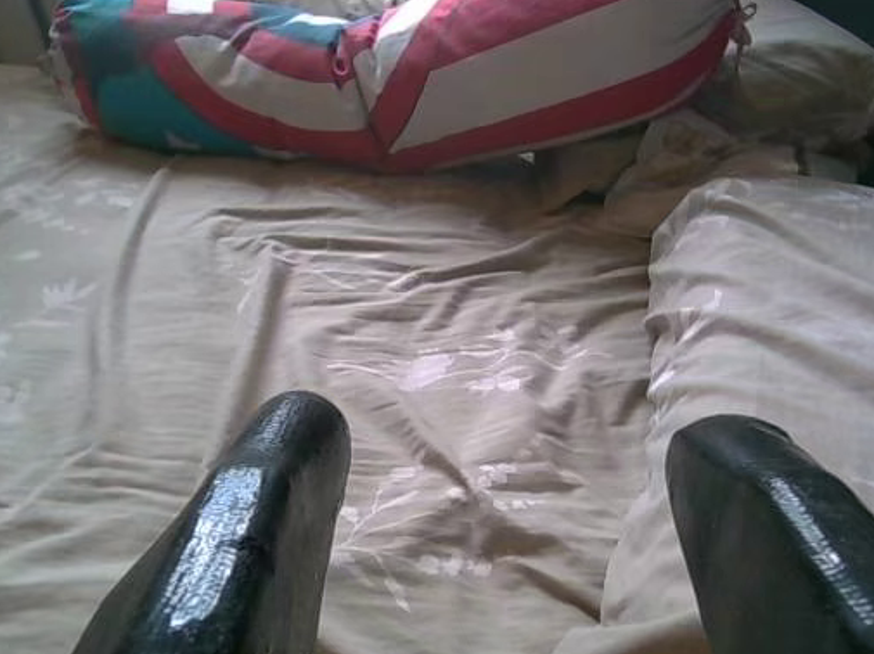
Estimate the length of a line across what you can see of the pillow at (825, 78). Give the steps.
Actual size: about 14.4 cm
Endpoints: (789, 141), (851, 35)
Size in the image = sqrt((851 - 789)^2 + (141 - 35)^2) = 123 px
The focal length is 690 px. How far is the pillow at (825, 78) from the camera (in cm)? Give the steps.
Depth = focal length * actual size / size in the image = 690 * 14.4 / 123 = 80.8 cm
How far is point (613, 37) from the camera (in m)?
0.704
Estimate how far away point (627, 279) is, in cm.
72.0
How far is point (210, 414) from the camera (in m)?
0.523
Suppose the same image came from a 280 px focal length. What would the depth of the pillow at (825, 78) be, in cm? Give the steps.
Depth = focal length * actual size / size in the image = 280 * 14.4 / 123 = 32.8 cm
